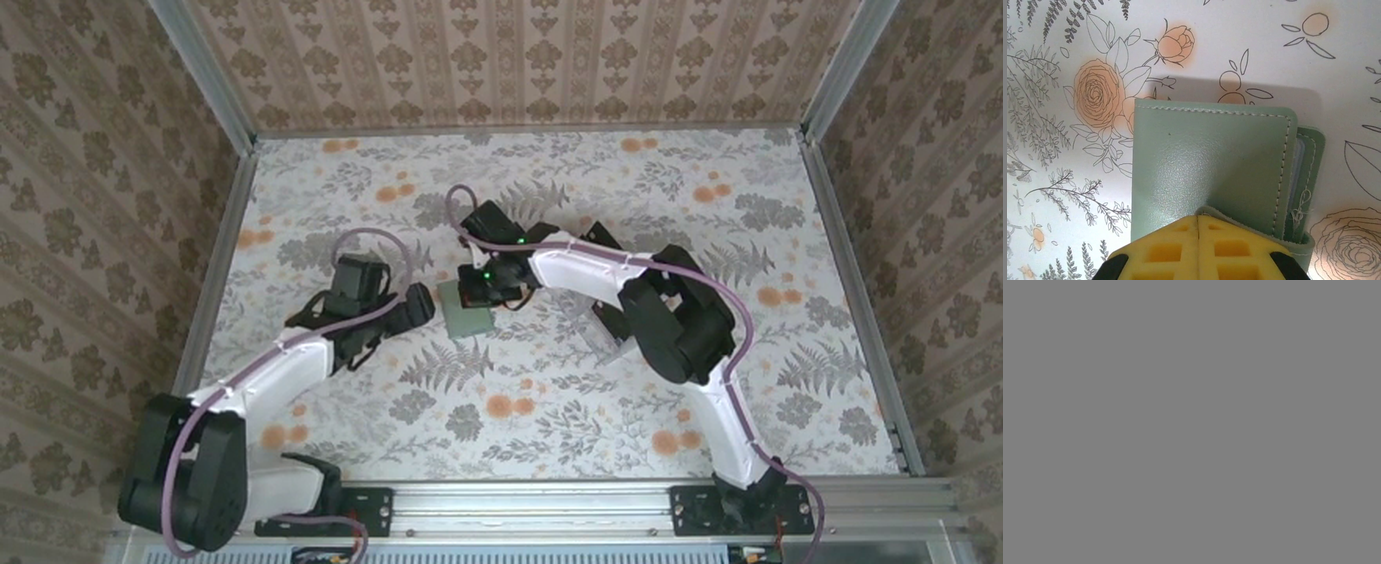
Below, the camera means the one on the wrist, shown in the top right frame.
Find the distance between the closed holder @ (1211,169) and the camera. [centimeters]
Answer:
About 9.1 cm from the camera.
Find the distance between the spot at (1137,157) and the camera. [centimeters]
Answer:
About 10.7 cm from the camera.
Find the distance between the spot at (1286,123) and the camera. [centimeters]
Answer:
About 7.9 cm from the camera.
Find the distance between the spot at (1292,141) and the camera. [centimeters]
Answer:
About 7.9 cm from the camera.
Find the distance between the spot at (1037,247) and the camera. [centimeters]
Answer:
About 18.1 cm from the camera.
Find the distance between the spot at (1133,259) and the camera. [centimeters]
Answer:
About 6.1 cm from the camera.
